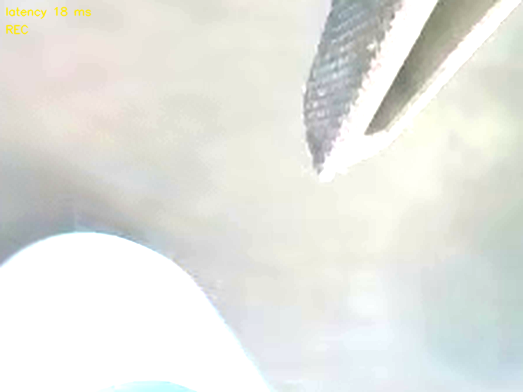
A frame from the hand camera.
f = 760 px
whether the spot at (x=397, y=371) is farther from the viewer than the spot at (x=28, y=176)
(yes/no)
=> Yes
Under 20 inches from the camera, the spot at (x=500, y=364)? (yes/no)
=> Yes
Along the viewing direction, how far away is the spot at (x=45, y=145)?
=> 8.8 inches
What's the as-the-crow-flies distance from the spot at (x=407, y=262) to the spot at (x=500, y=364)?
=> 2.0 inches
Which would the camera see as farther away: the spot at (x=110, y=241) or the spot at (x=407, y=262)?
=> The spot at (x=407, y=262)
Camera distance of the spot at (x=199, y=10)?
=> 8.9 inches
